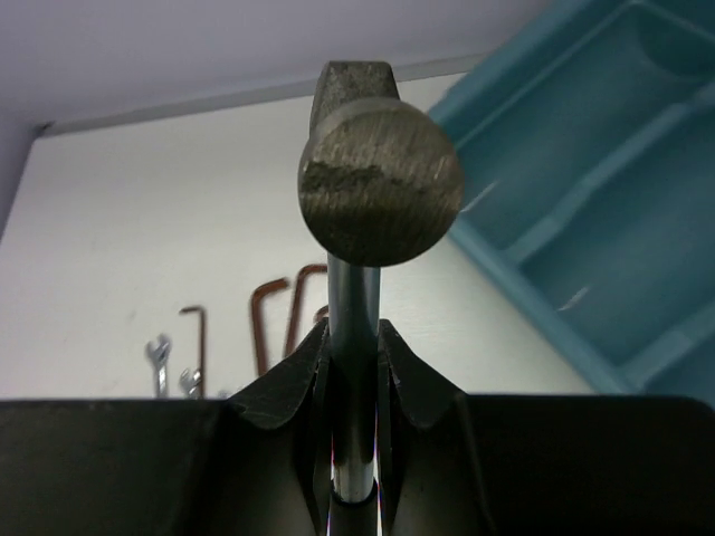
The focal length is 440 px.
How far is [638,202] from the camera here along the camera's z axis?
36.3 centimetres

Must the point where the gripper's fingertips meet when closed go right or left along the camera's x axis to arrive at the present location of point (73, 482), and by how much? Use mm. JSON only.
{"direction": "left", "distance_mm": 20}

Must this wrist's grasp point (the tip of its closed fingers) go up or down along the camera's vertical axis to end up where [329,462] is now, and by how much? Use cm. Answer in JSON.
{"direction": "down", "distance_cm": 3.0}

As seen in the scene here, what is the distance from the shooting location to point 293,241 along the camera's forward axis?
48.7 cm

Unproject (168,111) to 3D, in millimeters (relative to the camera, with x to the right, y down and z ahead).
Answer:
(-266, -223, 627)

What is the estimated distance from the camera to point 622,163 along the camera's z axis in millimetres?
325

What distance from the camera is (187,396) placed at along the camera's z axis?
46.9 centimetres

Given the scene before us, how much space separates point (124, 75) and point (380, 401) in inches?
25.50

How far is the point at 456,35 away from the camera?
1.577 ft

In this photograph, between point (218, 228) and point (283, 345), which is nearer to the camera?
point (283, 345)

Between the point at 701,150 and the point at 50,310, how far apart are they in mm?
737

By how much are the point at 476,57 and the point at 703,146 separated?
0.811ft

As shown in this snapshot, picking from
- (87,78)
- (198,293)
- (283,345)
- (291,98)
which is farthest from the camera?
(87,78)

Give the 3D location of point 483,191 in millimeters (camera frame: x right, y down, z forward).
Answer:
(120, -69, 408)

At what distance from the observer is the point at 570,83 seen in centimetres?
40.8

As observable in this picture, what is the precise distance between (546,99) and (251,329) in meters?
0.37

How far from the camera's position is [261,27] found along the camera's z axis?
49.3 cm

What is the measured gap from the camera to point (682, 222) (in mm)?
356

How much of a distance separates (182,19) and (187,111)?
14.3 cm

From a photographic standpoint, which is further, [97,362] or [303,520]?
[97,362]

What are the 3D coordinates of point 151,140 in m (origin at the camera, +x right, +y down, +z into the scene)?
(-0.285, -0.178, 0.616)

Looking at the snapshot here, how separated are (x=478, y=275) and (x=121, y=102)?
566 millimetres

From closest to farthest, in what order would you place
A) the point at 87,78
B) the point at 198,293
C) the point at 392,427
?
1. the point at 392,427
2. the point at 198,293
3. the point at 87,78

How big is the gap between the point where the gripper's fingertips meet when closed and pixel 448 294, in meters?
0.28

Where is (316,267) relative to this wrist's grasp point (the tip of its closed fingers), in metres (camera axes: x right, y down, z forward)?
(-0.039, -0.020, 0.315)

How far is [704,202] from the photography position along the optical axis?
0.36 meters

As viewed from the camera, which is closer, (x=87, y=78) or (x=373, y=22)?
(x=373, y=22)
